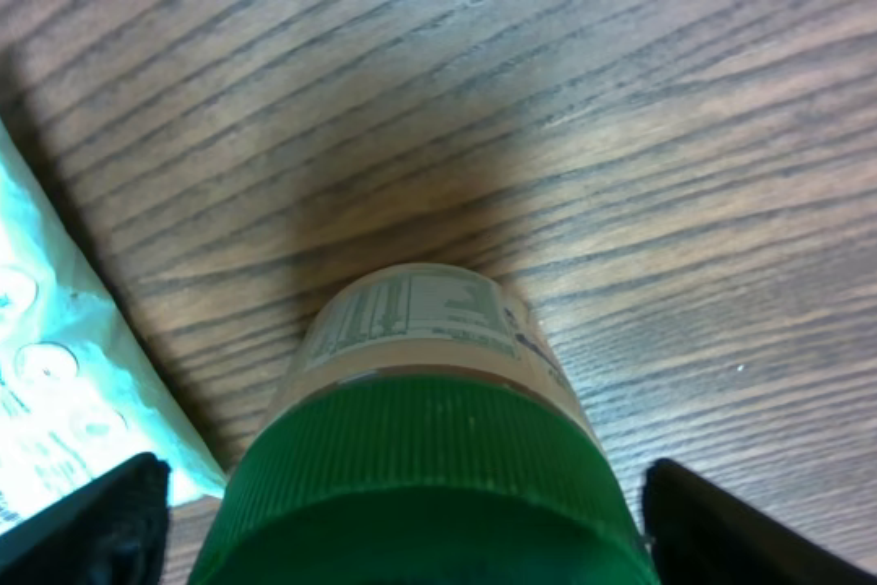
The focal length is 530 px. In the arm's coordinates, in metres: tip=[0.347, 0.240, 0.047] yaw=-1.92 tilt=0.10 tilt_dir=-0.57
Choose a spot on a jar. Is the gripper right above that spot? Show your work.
Jar: at (416, 332)
Where the gripper would land: (415, 354)
Gap right in the picture ≈ 0.000 m
Gap up in the picture ≈ 0.028 m
Picture right, in the arm's axes = (cos(yaw), sin(yaw)) = (cos(-1.92), sin(-1.92)) = (-0.342, -0.940)
Picture up, in the arm's axes = (-sin(yaw), cos(yaw)) = (0.940, -0.342)
Move = gap right * picture right + gap up * picture up = 0.000 * (-0.342, -0.940) + 0.028 * (0.940, -0.342) = (0.026, -0.010) m
New position = tip + move = (0.347, 0.240) + (0.026, -0.010) = (0.373, 0.230) m
Length of the move = sqrt(0.026^2 + (-0.010)^2) = 0.028 m
Lined up (within 0.02 m)? 0.028 >= 0.02, so no
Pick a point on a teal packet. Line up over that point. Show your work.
Teal packet: at (2, 374)
Where the gripper would land: (415, 354)
Gap right in the picture ≈ -0.094 m
Gap up in the picture ≈ 0.006 m (as if seen from straight overhead; perspective puts the point's pixel below the landing spot)
Picture right, in the arm's axes = (cos(yaw), sin(yaw)) = (cos(-1.92), sin(-1.92)) = (-0.342, -0.940)
Picture up, in the arm's axes = (-sin(yaw), cos(yaw)) = (0.940, -0.342)
Move = gap right * picture right + gap up * picture up = -0.094 * (-0.342, -0.940) + 0.006 * (0.940, -0.342) = (0.038, 0.086) m
New position = tip + move = (0.347, 0.240) + (0.038, 0.086) = (0.385, 0.326) m
Length of the move = sqrt(0.038^2 + 0.086^2) = 0.094 m
Lined up before the move (within 0.02 m)? 0.094 >= 0.02, so no
